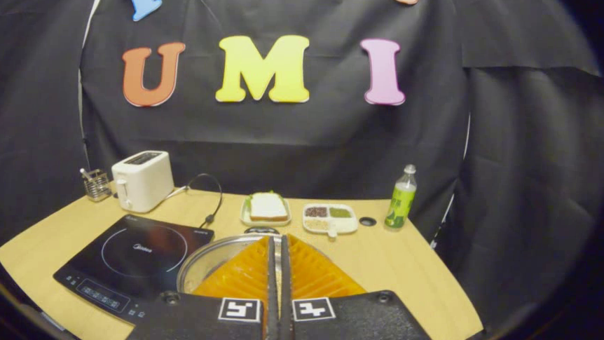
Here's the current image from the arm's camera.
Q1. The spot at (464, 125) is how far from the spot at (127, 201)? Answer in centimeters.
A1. My estimate is 136.0 centimeters.

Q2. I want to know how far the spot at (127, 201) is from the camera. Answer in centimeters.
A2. Its depth is about 50.6 centimeters.

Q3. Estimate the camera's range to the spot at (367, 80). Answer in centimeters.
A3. The spot at (367, 80) sits about 80.6 centimeters away.

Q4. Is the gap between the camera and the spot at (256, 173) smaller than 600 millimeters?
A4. no

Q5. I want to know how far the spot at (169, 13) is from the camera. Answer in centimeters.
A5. 58.6 centimeters, roughly.

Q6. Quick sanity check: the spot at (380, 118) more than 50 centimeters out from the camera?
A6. yes

